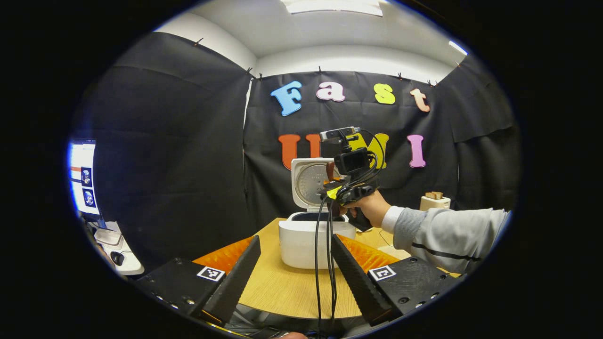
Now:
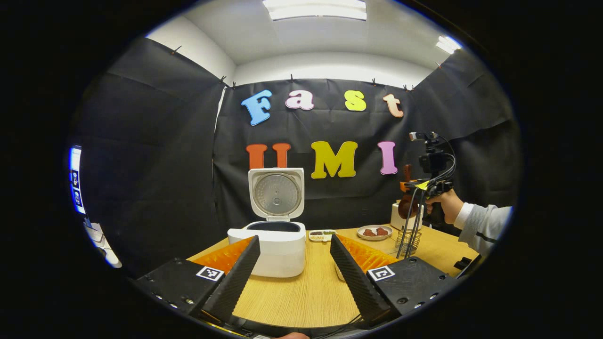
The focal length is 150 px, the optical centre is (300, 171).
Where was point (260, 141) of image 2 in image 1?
[293, 131]
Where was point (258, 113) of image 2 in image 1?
[289, 104]
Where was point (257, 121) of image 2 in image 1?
[288, 111]
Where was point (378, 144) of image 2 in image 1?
[408, 137]
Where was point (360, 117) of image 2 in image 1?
[390, 110]
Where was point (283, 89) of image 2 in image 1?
[312, 80]
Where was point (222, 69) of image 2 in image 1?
[246, 61]
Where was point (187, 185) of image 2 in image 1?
[217, 176]
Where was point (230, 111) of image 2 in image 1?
[259, 102]
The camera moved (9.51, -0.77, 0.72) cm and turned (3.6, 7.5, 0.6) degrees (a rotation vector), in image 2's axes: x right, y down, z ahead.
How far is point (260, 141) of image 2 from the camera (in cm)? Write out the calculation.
Same point in image 1: (293, 131)
Lens distortion: too large to triangulate
Depth ≈ 103.6 cm
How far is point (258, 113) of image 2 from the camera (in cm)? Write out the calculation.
Same point in image 1: (289, 104)
Lens distortion: too large to triangulate
Depth ≈ 104.9 cm
